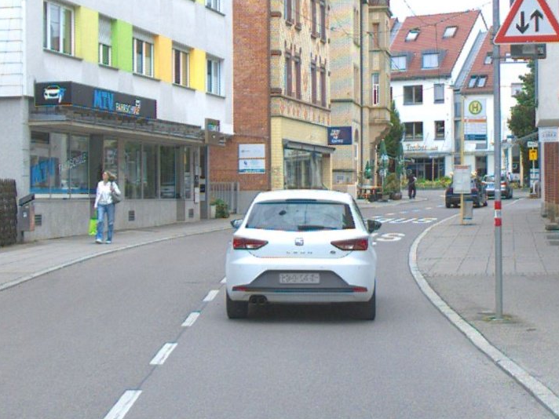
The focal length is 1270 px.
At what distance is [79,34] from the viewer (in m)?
35.0

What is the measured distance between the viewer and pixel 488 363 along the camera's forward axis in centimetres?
1116

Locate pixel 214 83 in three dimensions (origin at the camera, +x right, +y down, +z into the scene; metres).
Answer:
(-2.43, -4.53, 47.73)

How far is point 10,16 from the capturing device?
3150 centimetres

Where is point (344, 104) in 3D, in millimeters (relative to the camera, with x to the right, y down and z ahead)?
(3665, -5675, 71851)

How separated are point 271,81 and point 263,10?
9.93 feet

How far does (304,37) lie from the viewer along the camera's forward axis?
198 feet

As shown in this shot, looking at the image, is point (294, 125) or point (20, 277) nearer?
point (20, 277)

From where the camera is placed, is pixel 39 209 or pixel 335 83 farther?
pixel 335 83

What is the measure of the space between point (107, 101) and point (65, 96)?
218 centimetres

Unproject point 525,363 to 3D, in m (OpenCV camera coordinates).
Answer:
(2.13, 1.27, 10.94)

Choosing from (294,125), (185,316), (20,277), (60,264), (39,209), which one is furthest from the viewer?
(294,125)

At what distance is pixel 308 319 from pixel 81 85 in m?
21.5

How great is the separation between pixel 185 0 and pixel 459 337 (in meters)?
32.2

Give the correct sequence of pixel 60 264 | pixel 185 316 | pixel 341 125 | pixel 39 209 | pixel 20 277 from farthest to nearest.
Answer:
pixel 341 125 > pixel 39 209 > pixel 60 264 > pixel 20 277 > pixel 185 316

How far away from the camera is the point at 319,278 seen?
13.6 meters

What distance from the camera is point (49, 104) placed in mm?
31872

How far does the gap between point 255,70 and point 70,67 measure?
23.0m

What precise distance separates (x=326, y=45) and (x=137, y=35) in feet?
88.1

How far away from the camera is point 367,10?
76.2 meters

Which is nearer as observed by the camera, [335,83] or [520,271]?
[520,271]

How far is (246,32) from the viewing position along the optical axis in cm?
5658

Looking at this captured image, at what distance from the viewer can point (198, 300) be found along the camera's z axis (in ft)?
56.0
